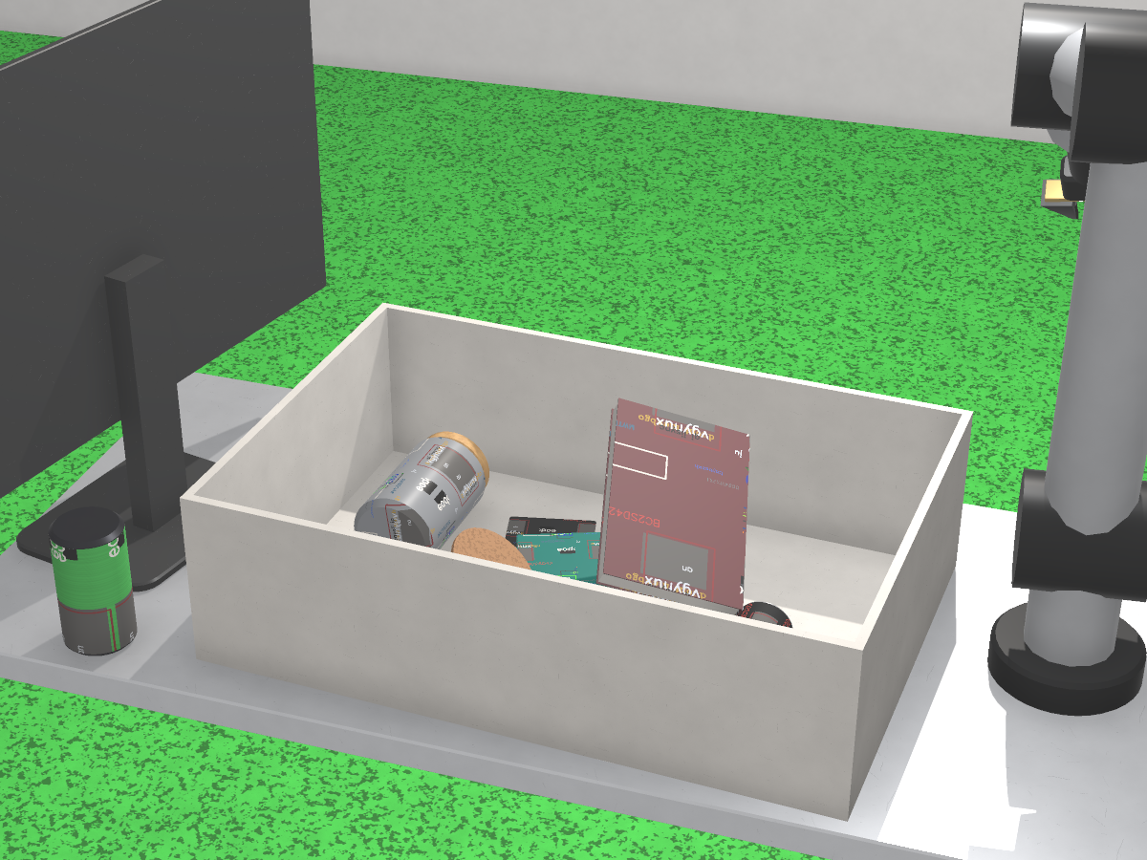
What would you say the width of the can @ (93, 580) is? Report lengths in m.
0.07 m
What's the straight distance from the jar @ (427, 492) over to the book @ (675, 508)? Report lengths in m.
0.25 m
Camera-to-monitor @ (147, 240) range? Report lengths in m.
2.00 m
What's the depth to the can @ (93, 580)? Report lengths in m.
1.87 m
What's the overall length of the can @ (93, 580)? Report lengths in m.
0.13 m
